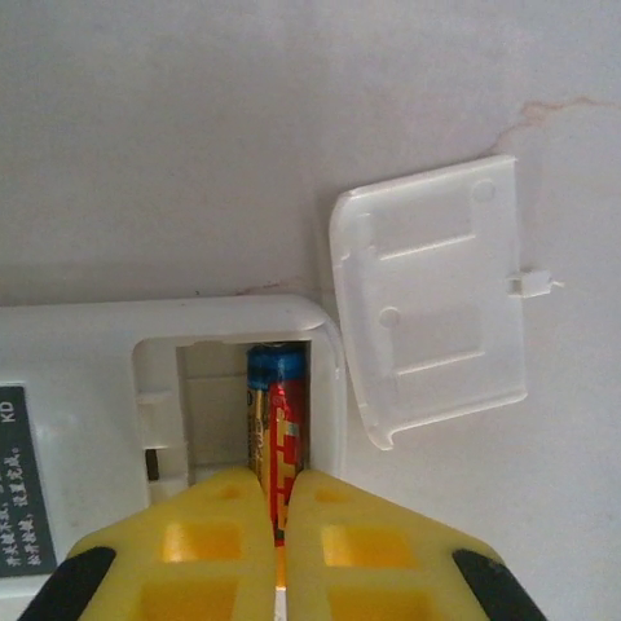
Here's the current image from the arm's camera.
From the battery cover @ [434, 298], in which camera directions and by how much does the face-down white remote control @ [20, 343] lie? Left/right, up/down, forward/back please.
6.6cm left; 0.7cm down; 1.6cm back
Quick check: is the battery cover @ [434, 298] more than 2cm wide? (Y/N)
Y
